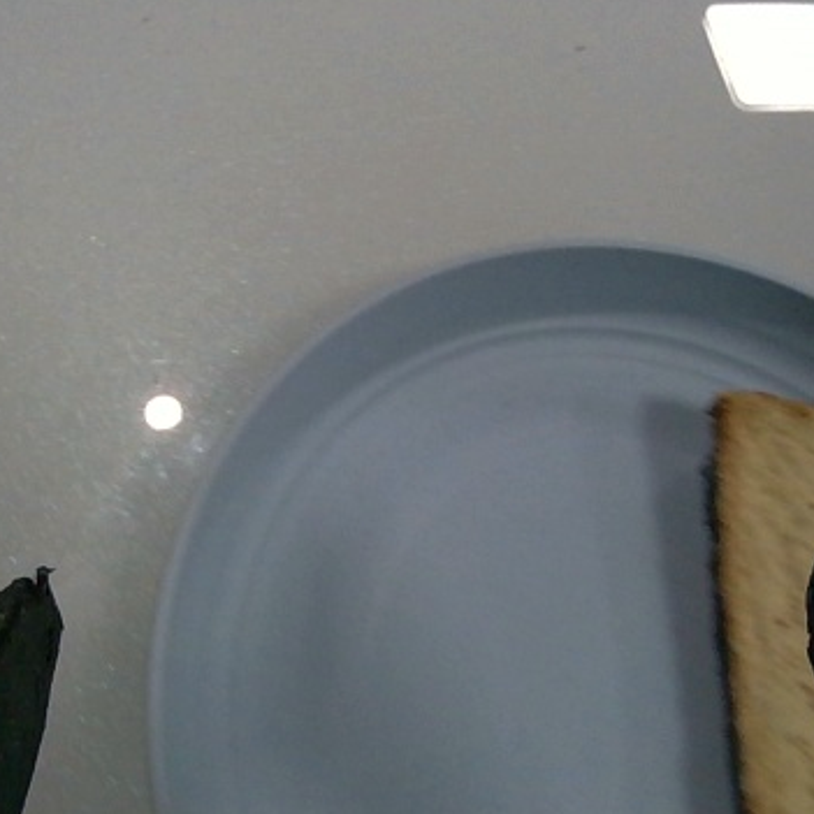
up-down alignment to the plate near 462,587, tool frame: 7.7 cm down.
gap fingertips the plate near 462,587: 11.1 cm.
